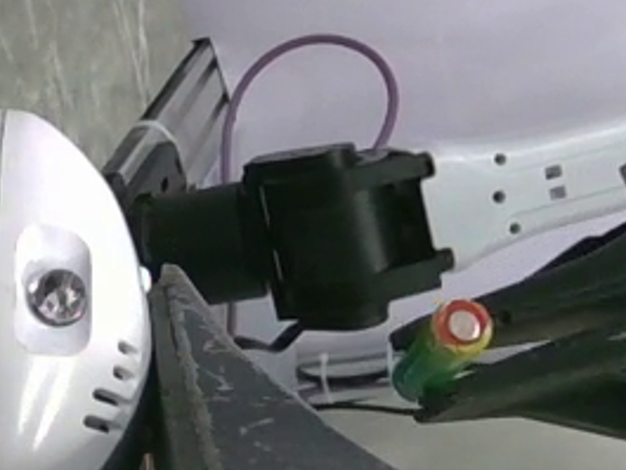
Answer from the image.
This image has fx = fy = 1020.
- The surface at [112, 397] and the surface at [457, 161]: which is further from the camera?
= surface at [457, 161]
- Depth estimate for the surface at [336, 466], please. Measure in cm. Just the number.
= 8.2
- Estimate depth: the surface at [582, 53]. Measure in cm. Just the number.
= 76.0
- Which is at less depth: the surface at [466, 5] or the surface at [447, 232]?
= surface at [447, 232]
